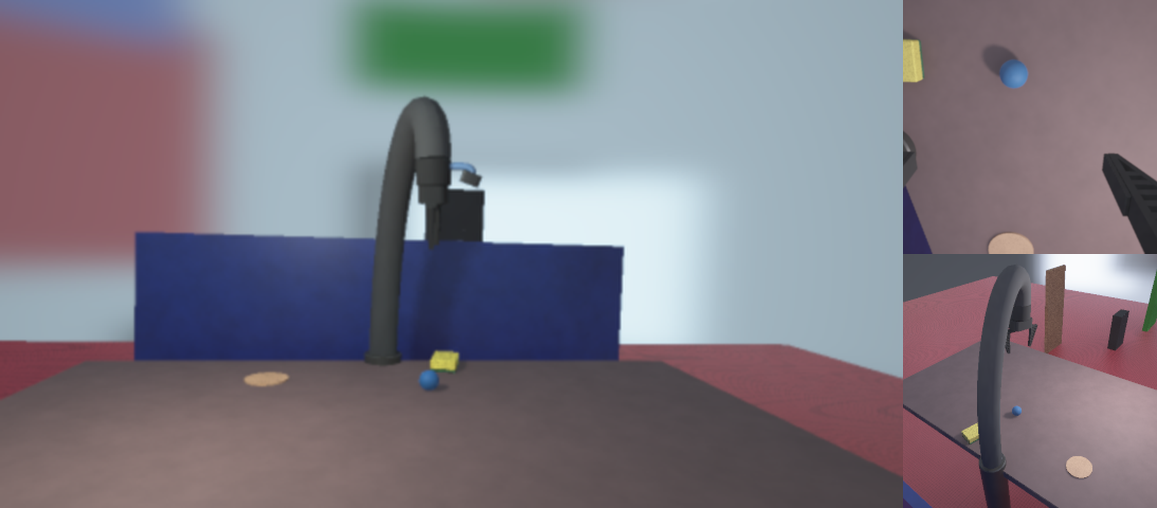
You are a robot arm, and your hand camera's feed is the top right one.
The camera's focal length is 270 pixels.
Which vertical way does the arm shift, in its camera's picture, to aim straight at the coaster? down
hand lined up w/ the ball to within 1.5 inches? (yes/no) Yes
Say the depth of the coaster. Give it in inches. 20.0
